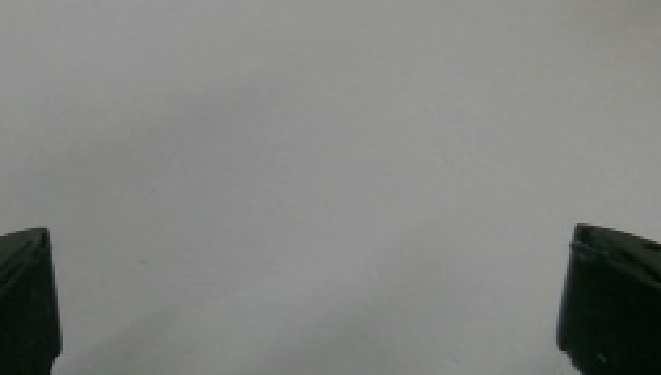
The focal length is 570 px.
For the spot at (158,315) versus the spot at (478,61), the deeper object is the spot at (478,61).
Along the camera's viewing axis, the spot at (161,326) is five inches out.
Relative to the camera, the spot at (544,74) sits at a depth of eight inches.
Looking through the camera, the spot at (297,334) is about five inches away.
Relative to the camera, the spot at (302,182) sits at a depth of six inches.
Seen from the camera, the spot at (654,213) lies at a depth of six inches.
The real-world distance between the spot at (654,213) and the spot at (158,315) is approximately five inches.
